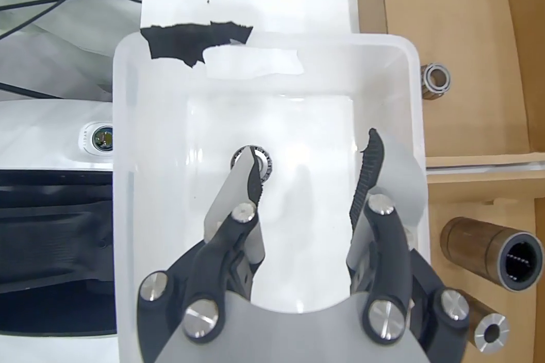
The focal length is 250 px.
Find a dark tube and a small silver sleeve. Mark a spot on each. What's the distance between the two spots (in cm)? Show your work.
Dark tube: at (490, 255), depth ≈ 19.2 cm
Small silver sleeve: at (490, 330), depth ≈ 20.4 cm
Difference in the image plane ≈ 7.6 cm
Depth difference = 20.4 − 19.2 = 1.2 cm
Total distance = √(difference in the image plane² + depth difference²) = √(7.6² + 1.2²) = 7.7 cm
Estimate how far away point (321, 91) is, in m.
0.249
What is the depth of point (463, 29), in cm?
27.2
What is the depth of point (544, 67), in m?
0.251
